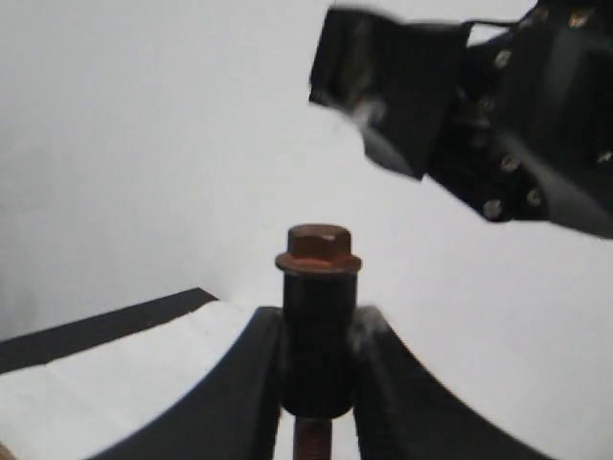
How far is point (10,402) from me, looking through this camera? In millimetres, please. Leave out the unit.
527

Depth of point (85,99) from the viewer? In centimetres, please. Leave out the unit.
91.0

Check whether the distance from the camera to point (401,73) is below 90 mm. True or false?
false

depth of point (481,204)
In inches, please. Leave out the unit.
7.1

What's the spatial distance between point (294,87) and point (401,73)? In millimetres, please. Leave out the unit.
561

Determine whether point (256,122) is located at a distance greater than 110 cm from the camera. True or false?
false

